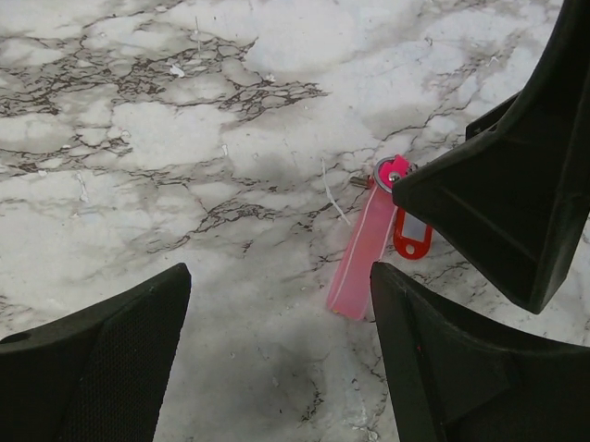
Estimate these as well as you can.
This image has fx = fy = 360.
How far does the camera sit from the spot at pixel column 287, row 319?

18.1 cm

How far is the spot at pixel column 499, row 197 away from the spot at pixel column 287, row 319?

11.0 cm

depth check: the spot at pixel column 352, row 134 beyond the spot at pixel column 80, row 312? Answer yes or no.

yes

